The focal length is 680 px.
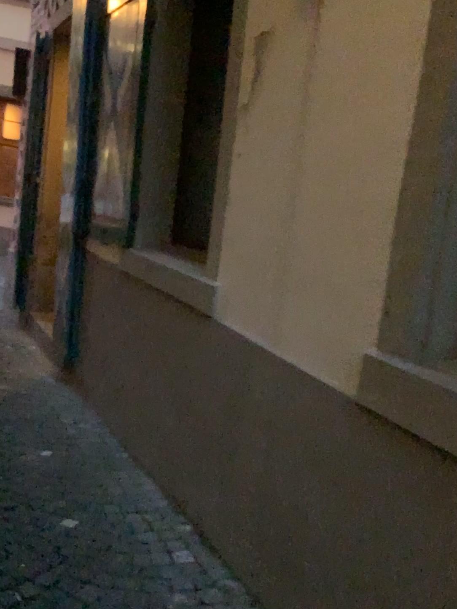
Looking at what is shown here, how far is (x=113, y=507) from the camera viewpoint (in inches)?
118

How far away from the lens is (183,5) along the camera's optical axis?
11.9 ft

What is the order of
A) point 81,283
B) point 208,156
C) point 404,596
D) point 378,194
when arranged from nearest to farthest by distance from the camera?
point 404,596 < point 378,194 < point 208,156 < point 81,283

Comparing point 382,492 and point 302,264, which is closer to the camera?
point 382,492

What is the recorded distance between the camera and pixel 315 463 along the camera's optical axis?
2.12 metres

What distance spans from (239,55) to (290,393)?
138 centimetres

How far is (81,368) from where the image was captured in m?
4.74

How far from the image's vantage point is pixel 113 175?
420cm

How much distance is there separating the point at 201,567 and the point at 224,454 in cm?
43

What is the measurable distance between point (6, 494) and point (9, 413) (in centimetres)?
114

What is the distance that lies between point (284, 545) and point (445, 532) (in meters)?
0.78

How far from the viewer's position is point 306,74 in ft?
7.55

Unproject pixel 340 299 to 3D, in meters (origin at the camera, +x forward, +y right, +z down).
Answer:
(2.08, 0.35, -0.02)

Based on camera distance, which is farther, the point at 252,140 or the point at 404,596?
the point at 252,140

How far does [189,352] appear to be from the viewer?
3.06 meters

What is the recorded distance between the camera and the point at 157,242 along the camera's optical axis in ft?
12.4

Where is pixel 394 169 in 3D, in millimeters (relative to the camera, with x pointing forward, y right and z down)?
(1860, 461, -374)

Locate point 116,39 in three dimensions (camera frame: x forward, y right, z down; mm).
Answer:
(4315, -714, -1690)

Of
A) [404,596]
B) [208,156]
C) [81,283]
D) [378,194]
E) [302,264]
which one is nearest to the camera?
[404,596]

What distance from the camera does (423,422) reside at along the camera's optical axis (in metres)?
1.70

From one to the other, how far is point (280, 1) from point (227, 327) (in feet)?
4.13

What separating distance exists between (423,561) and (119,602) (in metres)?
1.13

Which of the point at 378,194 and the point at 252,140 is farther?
the point at 252,140
